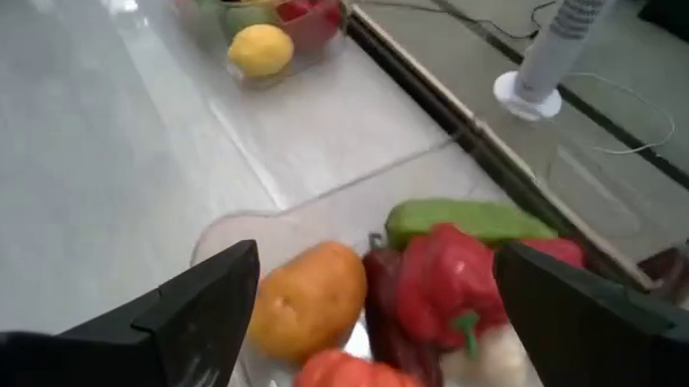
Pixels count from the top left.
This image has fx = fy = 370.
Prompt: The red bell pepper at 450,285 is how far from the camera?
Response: 21.9 centimetres

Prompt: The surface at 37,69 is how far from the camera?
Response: 41.9 centimetres

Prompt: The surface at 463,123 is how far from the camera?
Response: 38.3 centimetres

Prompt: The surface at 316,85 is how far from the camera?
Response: 42.2 centimetres

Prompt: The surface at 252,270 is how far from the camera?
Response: 10.0 centimetres

